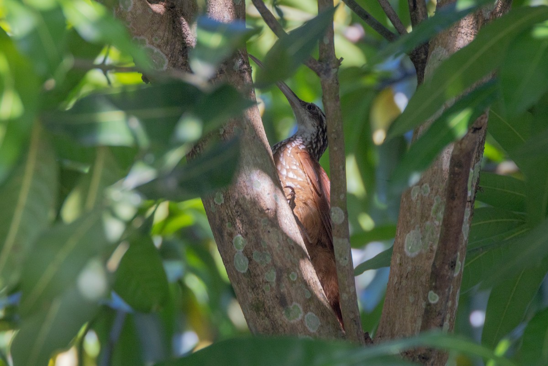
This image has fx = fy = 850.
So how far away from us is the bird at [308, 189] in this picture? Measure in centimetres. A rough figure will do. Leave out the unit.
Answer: 85
